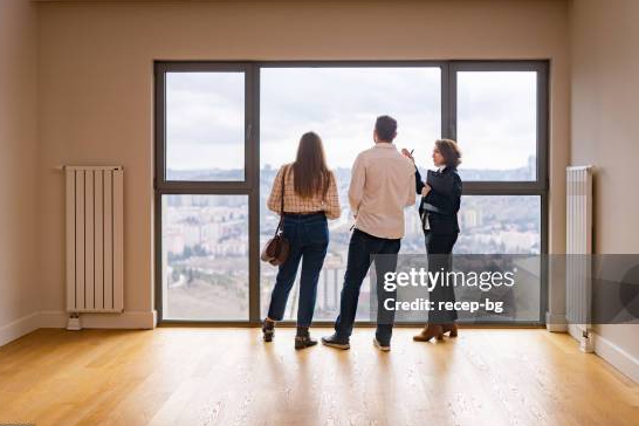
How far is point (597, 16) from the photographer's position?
4.22 m

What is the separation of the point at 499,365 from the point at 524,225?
4.64 feet

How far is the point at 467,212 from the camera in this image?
490cm

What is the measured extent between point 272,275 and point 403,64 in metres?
1.82

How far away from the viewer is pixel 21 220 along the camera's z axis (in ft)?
15.0

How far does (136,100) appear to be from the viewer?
4762 mm

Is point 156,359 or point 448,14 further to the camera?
point 448,14

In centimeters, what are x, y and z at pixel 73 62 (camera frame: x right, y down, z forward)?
(-179, -109, 477)

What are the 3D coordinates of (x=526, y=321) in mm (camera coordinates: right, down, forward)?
(1512, 793, 4901)

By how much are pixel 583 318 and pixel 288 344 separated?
1894 mm

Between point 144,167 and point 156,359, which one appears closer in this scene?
point 156,359

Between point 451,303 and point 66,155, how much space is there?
9.58ft

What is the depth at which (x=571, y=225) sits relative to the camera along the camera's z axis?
455 centimetres

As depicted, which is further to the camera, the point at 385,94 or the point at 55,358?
the point at 385,94

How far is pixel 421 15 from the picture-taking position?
4.75 meters

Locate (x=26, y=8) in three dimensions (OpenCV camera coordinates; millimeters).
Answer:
(-2063, -1437, 4622)

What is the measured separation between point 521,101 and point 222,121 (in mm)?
2197

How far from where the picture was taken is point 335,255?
16.3 feet

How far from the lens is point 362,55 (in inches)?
188

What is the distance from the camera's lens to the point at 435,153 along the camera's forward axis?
4.35 metres

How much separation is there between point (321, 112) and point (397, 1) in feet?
3.14
